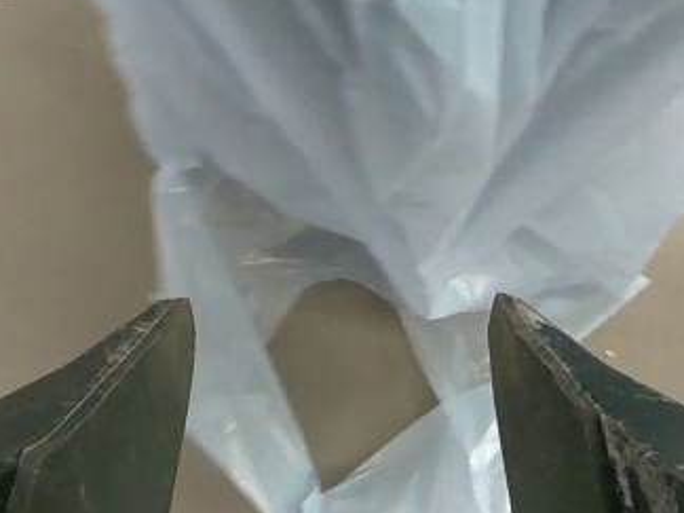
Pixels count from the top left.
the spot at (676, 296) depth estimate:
33.2cm
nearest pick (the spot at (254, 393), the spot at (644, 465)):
the spot at (644, 465)
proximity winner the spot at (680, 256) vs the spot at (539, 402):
the spot at (539, 402)
